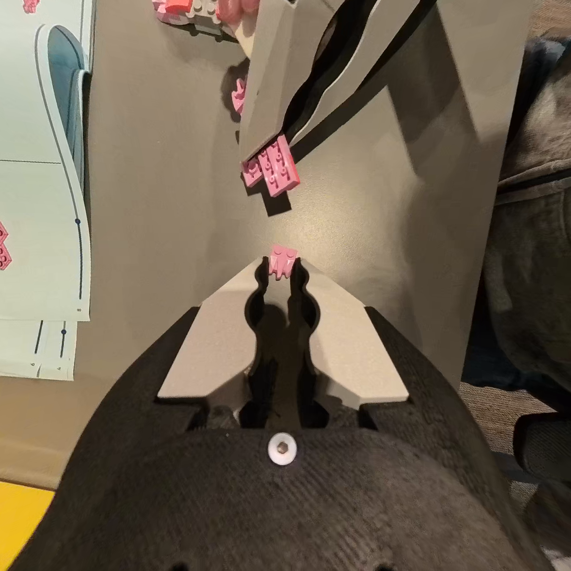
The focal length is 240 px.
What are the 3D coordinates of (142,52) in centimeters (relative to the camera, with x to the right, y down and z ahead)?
(-9.0, -14.7, 15.1)

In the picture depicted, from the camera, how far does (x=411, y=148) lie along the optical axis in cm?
15.4

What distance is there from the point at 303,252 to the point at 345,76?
91 millimetres

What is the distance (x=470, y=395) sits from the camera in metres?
0.883

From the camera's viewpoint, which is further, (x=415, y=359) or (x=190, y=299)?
(x=190, y=299)

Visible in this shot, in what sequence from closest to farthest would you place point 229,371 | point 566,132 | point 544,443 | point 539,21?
point 229,371 → point 566,132 → point 544,443 → point 539,21

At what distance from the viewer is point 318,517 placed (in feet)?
0.136

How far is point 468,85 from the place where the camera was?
6.03 inches

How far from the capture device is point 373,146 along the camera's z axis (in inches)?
6.05

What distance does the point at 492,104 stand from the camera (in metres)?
0.153

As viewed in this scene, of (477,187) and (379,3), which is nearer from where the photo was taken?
(379,3)

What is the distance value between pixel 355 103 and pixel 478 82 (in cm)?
8.0

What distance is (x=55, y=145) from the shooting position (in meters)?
0.134

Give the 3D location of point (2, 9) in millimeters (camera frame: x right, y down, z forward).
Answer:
(-174, -170, 147)

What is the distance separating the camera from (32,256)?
15.2cm

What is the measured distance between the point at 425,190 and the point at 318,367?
0.144 metres

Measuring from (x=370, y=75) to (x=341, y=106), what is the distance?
0.093ft
